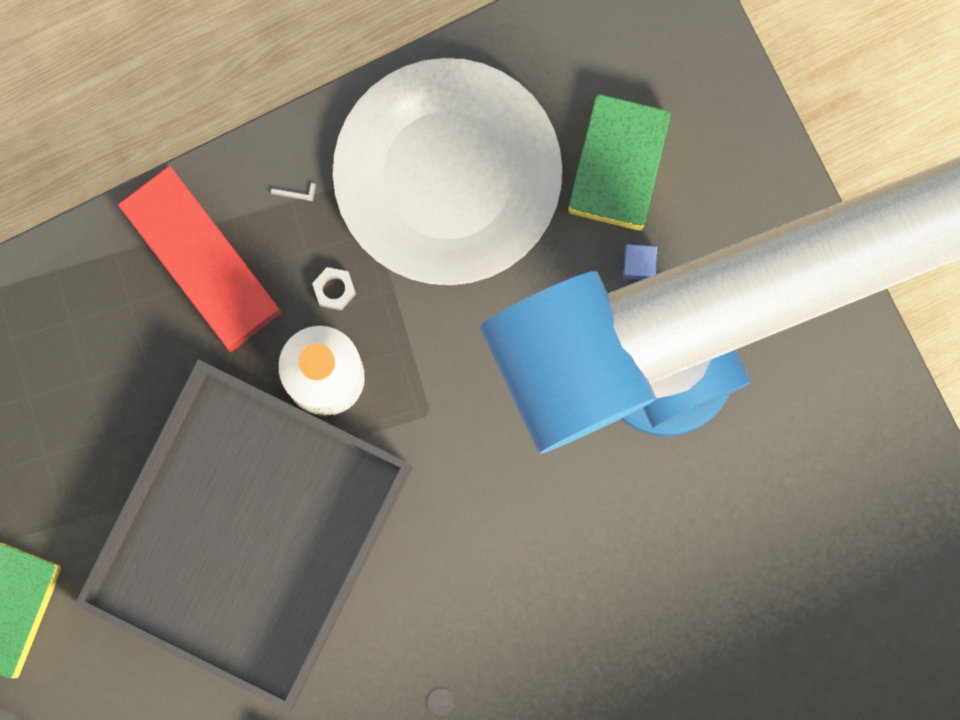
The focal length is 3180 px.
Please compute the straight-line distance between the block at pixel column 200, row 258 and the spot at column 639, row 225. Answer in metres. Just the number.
0.38
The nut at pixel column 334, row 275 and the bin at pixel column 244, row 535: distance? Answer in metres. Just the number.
0.24
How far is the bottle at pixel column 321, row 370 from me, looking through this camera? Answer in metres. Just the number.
2.59
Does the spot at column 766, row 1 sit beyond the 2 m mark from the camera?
Yes.
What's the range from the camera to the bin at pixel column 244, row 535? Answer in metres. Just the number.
2.72
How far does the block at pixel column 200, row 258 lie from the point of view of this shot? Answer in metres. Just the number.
2.71
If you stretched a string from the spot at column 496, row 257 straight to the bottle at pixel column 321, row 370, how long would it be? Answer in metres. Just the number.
0.22
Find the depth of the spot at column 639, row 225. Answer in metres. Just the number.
2.71
